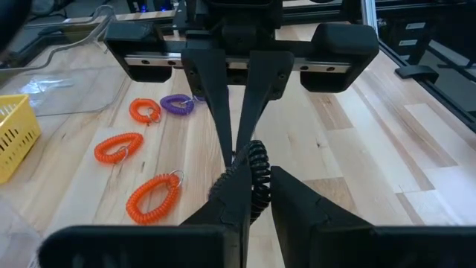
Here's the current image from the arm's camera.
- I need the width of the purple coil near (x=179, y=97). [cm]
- 5.1 cm
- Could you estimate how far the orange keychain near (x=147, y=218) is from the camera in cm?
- 24.1 cm
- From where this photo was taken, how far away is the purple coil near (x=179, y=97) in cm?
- 38.3 cm
